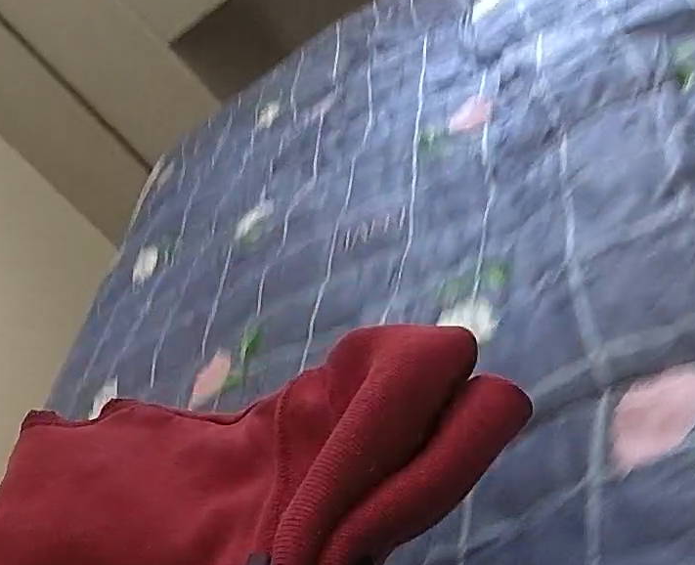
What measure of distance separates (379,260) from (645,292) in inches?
9.44

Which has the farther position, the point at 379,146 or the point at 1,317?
the point at 1,317

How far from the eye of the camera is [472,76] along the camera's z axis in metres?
0.674

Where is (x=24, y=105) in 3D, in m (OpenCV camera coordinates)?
(-0.860, -0.507, 1.811)

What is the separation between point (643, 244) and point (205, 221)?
0.587m

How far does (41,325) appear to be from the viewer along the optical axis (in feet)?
5.659

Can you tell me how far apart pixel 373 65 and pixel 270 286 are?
403mm

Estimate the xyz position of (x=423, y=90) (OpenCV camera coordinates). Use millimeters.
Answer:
(78, -198, 729)

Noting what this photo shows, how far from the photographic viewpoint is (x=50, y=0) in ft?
5.335

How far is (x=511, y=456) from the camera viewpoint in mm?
319

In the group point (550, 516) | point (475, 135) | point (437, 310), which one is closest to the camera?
point (550, 516)

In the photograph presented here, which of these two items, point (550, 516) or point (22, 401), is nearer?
point (550, 516)

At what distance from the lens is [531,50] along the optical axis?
0.612m

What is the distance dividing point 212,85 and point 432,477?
176.2 centimetres

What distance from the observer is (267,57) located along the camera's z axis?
1990mm

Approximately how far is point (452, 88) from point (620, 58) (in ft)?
0.721

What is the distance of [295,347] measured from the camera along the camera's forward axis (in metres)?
0.514

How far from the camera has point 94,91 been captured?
1784 millimetres

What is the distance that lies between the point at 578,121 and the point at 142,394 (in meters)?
0.426

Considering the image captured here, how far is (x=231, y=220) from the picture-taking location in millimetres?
794

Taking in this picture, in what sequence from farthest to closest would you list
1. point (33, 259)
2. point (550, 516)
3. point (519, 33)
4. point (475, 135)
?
point (33, 259), point (519, 33), point (475, 135), point (550, 516)

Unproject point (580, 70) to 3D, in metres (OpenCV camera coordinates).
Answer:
(0.172, -0.161, 0.512)

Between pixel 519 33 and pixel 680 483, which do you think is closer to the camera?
pixel 680 483
